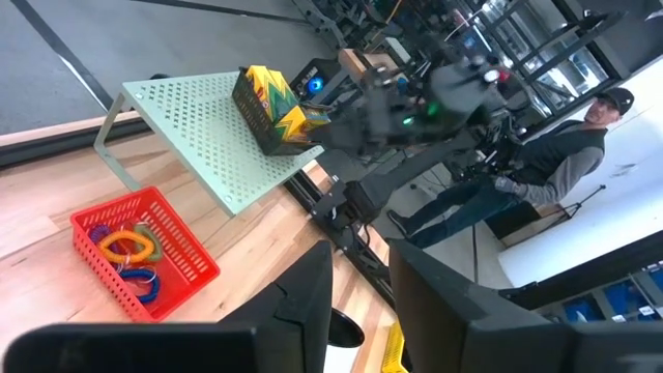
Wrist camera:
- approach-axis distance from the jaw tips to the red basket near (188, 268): 0.31 m
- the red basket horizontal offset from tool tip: left 0.22 m
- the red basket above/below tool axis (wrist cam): down 0.21 m
